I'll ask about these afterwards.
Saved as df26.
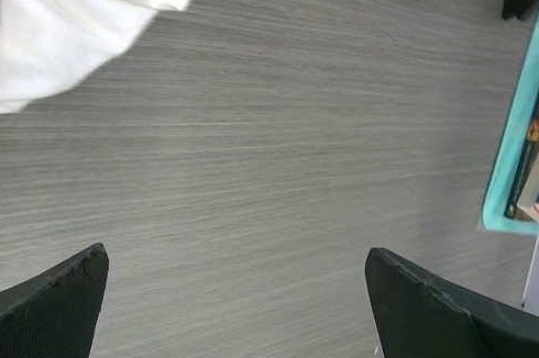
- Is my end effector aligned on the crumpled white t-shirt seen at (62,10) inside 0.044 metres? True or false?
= false
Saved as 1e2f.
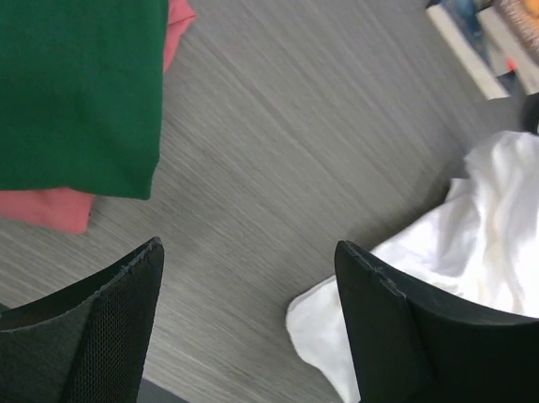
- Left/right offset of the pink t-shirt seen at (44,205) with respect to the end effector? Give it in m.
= left by 0.119
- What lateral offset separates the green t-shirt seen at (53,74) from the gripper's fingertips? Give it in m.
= left by 0.089
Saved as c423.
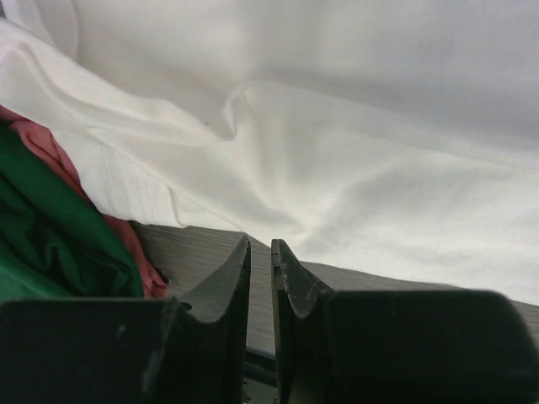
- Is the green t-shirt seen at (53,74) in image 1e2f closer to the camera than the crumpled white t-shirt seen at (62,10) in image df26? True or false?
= true
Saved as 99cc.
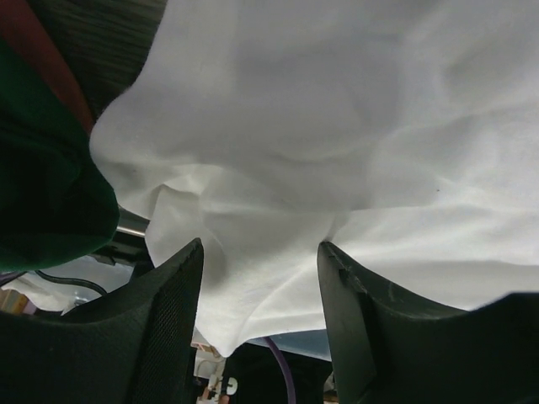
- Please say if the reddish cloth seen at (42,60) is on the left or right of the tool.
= left
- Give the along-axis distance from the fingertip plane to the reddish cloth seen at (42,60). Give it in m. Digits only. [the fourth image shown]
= 0.029
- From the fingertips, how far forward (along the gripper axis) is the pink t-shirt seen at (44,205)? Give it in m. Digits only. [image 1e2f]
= 0.053
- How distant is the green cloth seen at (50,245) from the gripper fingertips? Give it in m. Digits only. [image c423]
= 0.154
